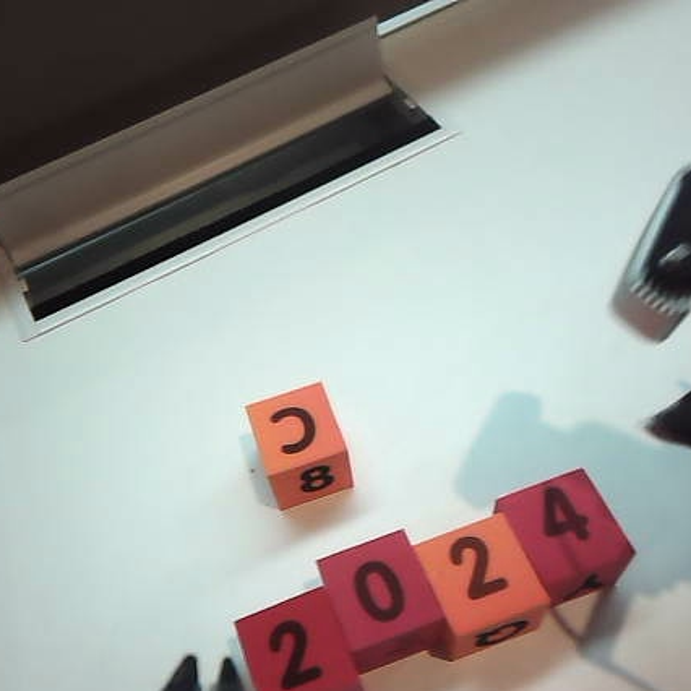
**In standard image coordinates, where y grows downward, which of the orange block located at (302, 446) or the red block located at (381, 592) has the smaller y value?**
The orange block

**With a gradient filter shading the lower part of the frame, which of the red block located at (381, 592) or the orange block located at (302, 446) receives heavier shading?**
The red block

